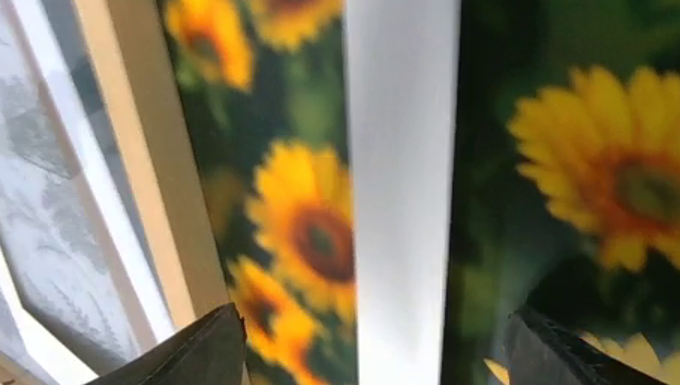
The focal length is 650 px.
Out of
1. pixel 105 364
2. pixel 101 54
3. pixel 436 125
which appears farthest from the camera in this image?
pixel 105 364

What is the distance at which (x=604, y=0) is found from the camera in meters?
0.107

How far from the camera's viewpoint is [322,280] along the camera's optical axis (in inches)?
7.47

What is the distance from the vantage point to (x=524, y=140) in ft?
0.419

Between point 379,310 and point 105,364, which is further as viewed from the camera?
point 105,364

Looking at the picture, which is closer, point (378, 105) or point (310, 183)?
point (378, 105)

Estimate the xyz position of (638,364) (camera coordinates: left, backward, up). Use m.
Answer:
(-0.063, -0.131, -0.036)

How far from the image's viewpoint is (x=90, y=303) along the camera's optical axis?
320mm

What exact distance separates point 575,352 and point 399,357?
0.074 metres

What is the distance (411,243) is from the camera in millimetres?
154

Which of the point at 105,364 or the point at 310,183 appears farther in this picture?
the point at 105,364

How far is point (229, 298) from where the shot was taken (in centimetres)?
22.9

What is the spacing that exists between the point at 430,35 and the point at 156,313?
0.186m

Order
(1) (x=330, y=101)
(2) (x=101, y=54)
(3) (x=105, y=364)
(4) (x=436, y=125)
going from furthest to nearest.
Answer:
(3) (x=105, y=364), (2) (x=101, y=54), (1) (x=330, y=101), (4) (x=436, y=125)

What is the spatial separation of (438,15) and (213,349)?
0.250 ft

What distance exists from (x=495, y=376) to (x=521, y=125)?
0.227 feet

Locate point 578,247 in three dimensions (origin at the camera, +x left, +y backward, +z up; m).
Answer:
(-0.049, -0.129, -0.011)

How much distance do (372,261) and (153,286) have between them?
129 mm

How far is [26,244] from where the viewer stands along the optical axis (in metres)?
0.341

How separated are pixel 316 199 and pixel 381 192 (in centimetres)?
2.7

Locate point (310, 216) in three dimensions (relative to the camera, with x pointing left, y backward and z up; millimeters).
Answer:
(8, -181, -7)

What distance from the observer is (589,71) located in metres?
0.114

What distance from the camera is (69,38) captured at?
221mm
